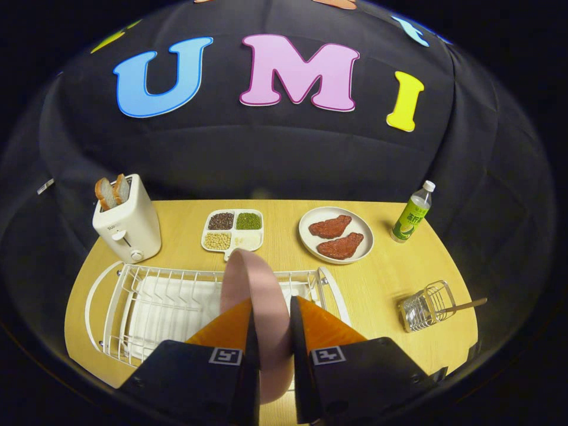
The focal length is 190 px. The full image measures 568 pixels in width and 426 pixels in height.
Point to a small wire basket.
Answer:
(425, 306)

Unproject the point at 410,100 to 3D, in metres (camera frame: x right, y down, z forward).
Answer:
(0.479, -0.495, 0.485)

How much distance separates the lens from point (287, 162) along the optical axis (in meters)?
0.604

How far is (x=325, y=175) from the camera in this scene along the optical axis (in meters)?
0.664

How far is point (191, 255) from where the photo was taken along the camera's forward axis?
418 mm

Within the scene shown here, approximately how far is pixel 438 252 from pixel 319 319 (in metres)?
0.599

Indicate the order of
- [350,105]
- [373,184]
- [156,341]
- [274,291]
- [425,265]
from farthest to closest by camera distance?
[373,184] > [350,105] > [425,265] > [156,341] > [274,291]

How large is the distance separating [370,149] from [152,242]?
0.751 m

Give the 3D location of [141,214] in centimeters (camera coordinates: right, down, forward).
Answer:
(-30.9, 0.0, 33.9)

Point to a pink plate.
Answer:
[255, 284]

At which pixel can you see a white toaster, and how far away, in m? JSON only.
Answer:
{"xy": [128, 228], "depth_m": 0.306}

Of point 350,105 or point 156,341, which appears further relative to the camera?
point 350,105

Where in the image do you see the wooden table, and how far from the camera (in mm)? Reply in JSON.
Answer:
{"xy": [385, 278], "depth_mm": 403}

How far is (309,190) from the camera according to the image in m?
0.697

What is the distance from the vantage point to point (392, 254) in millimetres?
463

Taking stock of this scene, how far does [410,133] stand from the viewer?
58.9cm

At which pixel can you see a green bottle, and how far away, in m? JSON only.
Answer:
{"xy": [412, 214], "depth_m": 0.434}

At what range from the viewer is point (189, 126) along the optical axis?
456 mm

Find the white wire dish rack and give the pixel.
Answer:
(154,302)

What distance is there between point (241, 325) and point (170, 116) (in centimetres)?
59.3

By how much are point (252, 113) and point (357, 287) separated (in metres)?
0.579

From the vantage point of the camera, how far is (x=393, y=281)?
0.394 metres

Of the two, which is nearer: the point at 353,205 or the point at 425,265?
the point at 425,265
